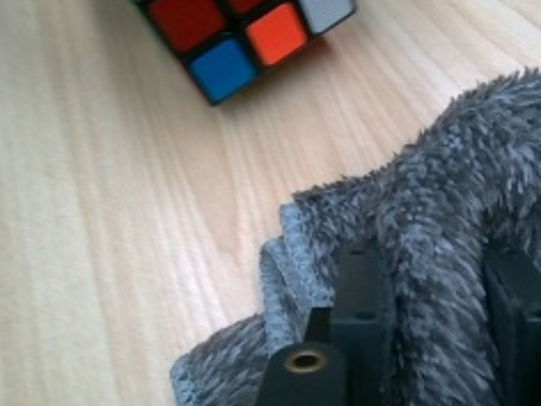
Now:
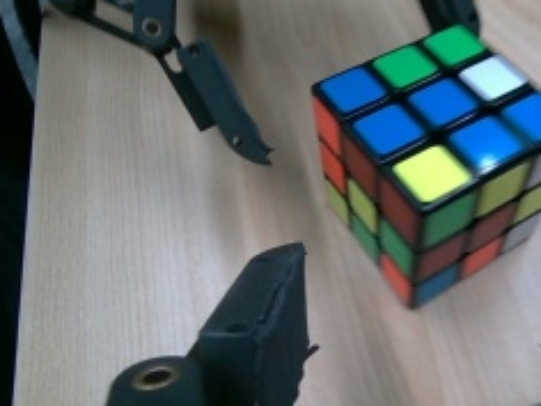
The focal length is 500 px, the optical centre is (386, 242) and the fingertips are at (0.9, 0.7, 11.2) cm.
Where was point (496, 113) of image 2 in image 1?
out of view
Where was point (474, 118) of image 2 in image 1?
out of view
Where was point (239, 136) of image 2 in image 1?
out of view
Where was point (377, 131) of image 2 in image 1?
out of view
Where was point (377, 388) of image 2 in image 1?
[169, 208]
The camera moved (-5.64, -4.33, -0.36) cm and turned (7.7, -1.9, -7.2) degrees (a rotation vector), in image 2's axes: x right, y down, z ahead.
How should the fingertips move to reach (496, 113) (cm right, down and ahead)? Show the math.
Match in image 1: out of view, so can't triangulate
Depth by eye ≈ 13.9 cm
Right of the camera = (x − centre x) × depth ÷ focal length = (496 − 386) × 13.9 ÷ 500 = 3.1 cm
Down from the camera = (y − centre y) × depth ÷ focal length = (113 − 242) × 13.9 ÷ 500 = -3.6 cm
Offset = (right, down, depth) − fingertips = (3.1, -3.6, 13.9) − (0.9, 0.7, 11.2) = (2.2, -4.3, 2.7) cm
Between the fingers? no
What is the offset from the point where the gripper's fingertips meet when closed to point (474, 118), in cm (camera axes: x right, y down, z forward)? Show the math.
Match in image 1: out of view, so can't triangulate
Depth by eye ≈ 13.8 cm
Right of the camera = (x − centre x) × depth ÷ focal length = (474 − 386) × 13.8 ÷ 500 = 2.4 cm
Down from the camera = (y − centre y) × depth ÷ focal length = (118 − 242) × 13.8 ÷ 500 = -3.4 cm
Offset = (right, down, depth) − fingertips = (2.4, -3.4, 13.8) − (0.9, 0.7, 11.2) = (1.5, -4.1, 2.6) cm
Between the fingers? no
